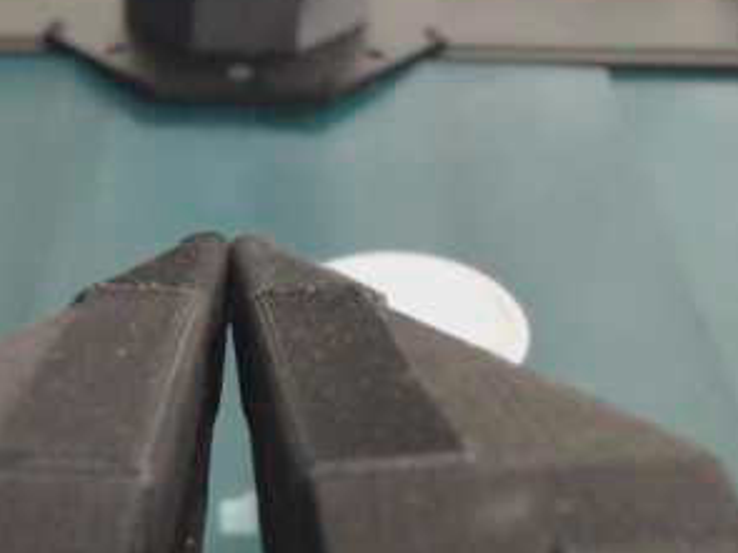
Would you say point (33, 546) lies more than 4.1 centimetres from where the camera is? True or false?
true

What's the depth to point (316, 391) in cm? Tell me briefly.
Around 11.3 centimetres.

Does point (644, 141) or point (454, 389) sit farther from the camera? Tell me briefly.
Point (644, 141) is deeper.

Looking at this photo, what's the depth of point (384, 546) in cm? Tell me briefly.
8.8 centimetres, roughly.

